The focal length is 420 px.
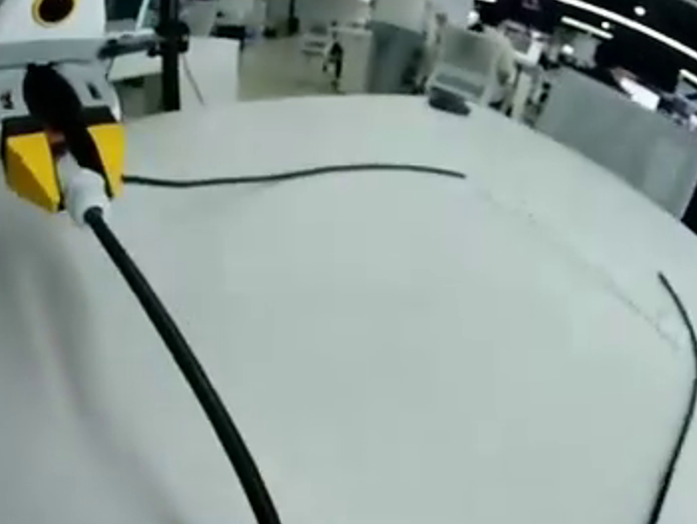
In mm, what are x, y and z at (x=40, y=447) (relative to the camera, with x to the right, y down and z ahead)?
(-151, 88, 153)

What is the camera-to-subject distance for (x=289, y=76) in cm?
433.7

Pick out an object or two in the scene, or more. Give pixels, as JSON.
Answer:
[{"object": "cable", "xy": [198, 385]}]

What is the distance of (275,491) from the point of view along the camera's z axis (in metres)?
0.17

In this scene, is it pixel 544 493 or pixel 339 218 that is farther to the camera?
pixel 339 218

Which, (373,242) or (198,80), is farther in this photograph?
(198,80)

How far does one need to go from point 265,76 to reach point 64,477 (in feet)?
15.27

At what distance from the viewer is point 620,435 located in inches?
9.08

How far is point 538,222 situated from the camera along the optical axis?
486mm

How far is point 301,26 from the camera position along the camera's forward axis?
5.07 meters

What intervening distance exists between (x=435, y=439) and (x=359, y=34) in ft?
13.34

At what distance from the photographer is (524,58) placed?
3.05m

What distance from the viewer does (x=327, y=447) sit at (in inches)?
7.56

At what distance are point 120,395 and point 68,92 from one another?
0.18m

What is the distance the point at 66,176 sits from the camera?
16.6 cm

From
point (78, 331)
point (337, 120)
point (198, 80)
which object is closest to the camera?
point (78, 331)

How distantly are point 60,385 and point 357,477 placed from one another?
17.0 centimetres

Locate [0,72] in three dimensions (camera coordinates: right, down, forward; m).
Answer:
(-0.193, -0.128, 0.170)
